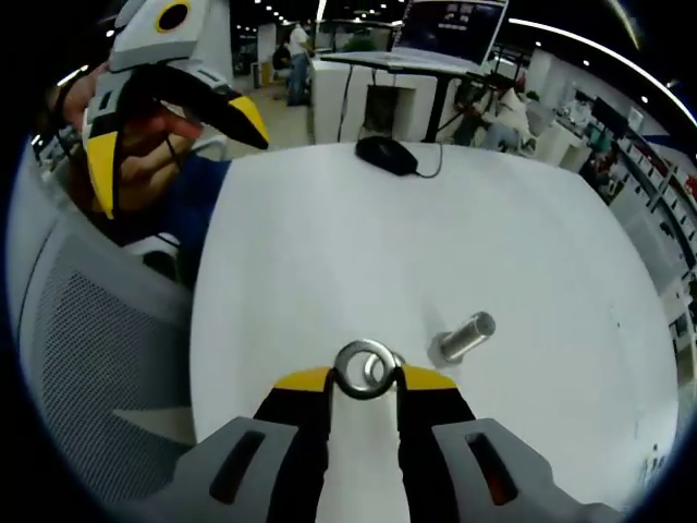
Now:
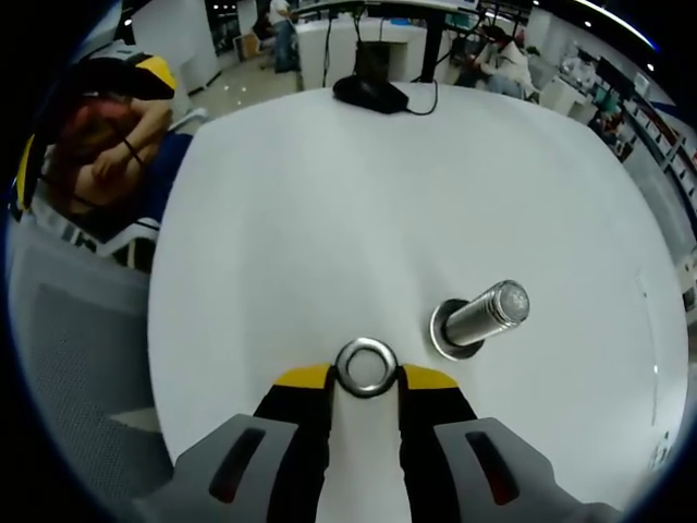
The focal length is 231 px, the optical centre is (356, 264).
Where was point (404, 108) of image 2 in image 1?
[414, 171]
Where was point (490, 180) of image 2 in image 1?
[479, 236]
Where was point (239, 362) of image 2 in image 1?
[282, 367]
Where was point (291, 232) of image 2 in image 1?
[326, 271]
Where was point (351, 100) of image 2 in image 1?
[369, 159]
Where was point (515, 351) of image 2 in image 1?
[492, 366]
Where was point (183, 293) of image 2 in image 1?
[229, 310]
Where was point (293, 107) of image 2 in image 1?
[320, 159]
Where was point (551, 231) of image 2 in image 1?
[527, 276]
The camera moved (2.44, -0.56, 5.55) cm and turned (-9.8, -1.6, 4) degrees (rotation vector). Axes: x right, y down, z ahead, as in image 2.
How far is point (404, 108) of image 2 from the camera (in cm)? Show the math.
Match in image 1: (414, 171)
Lens distortion: too large to triangulate
Depth by eye ≈ 24.0 cm
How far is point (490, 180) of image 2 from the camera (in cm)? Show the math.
Match in image 1: (479, 236)
Lens distortion: too large to triangulate
Depth by eye ≈ 19.1 cm
